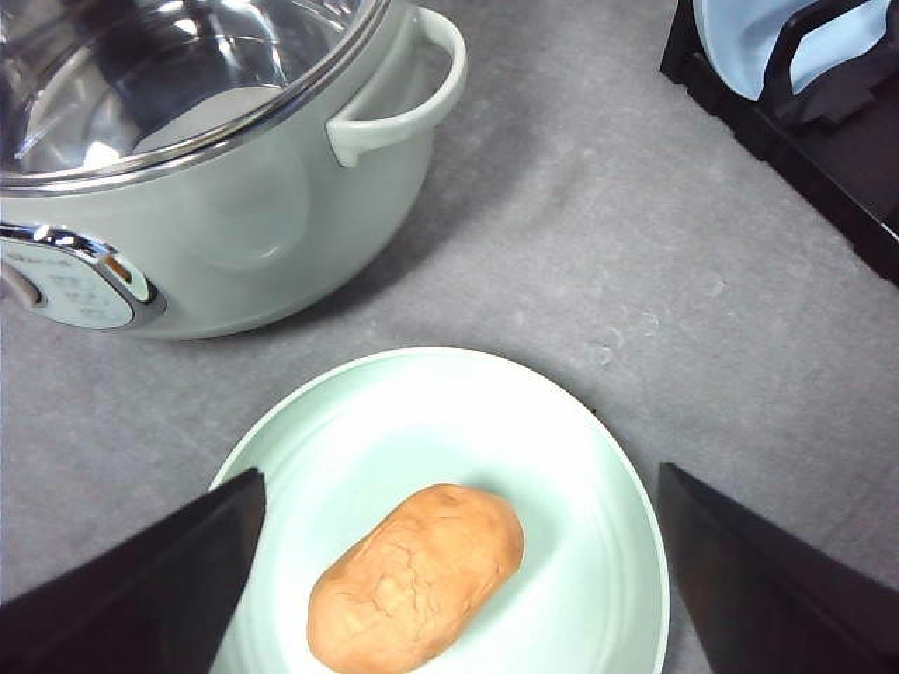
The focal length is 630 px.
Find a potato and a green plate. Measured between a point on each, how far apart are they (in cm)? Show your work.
Potato: pixel (401, 596), depth ≈ 23.2 cm
Green plate: pixel (391, 424), depth ≈ 31.0 cm
Difference in the image plane ≈ 5.3 cm
Depth difference = 31.0 − 23.2 = 7.8 cm
Straight-line distance = √(difference in the image plane² + depth difference²) = √(5.3² + 7.8²) = 9.4 cm
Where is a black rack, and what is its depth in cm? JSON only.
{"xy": [829, 136], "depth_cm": 37.5}
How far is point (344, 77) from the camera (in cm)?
24.0
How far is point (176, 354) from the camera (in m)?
0.340
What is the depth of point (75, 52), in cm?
35.9
